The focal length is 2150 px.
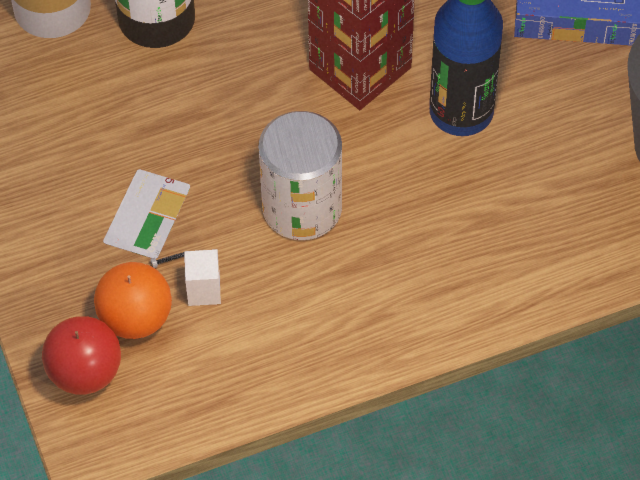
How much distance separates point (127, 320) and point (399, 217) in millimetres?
281

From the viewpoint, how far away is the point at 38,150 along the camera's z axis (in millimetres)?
2031

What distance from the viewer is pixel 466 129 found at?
6.645 ft

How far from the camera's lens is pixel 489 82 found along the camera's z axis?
1974mm

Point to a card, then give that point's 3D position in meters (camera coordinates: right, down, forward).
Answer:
[147, 214], at (-0.160, -0.024, 1.992)

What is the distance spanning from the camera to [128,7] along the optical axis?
2.047m

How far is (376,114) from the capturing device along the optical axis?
2.049m

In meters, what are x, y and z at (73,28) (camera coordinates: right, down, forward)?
(-0.241, -0.207, 2.099)

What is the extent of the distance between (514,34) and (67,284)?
1.646ft

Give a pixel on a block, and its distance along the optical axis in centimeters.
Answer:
[202,277], 190.3 centimeters

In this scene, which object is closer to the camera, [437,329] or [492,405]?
[437,329]

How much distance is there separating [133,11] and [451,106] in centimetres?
31.8

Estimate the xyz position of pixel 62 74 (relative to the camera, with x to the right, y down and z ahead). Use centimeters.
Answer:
(-24.9, -16.0, 207.6)

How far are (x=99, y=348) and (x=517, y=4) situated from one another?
1.779 feet

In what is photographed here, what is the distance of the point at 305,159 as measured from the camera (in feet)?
6.205

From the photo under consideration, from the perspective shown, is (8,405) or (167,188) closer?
(167,188)

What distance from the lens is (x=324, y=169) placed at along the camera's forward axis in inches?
74.32

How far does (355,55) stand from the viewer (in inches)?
78.01

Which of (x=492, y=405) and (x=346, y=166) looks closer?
(x=346, y=166)
